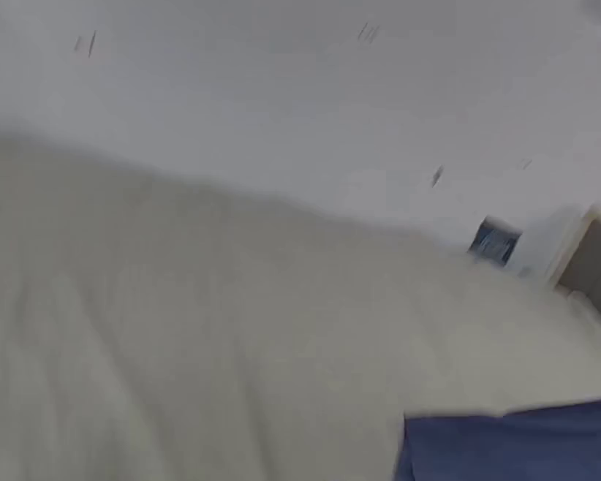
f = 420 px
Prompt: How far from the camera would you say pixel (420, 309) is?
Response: 680 millimeters

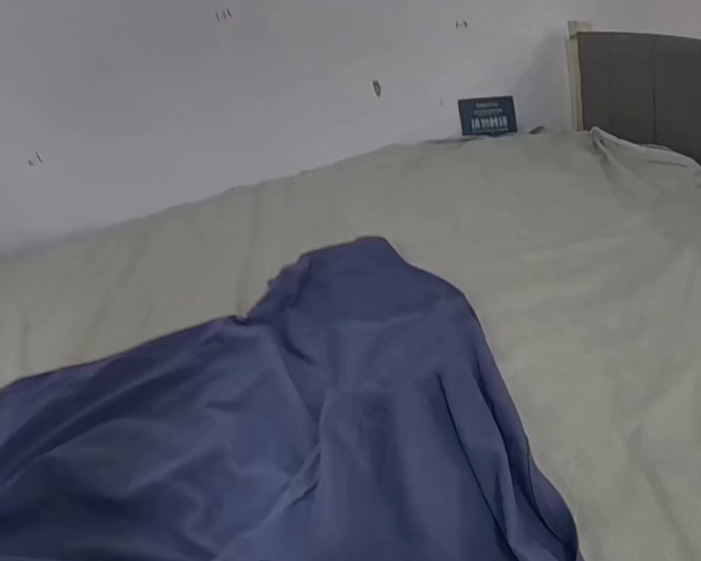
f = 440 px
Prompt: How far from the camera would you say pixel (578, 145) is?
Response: 945 millimeters

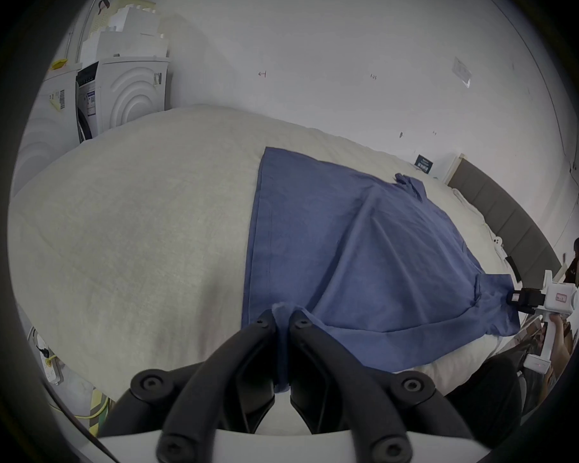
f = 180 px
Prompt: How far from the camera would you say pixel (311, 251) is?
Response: 219 millimeters

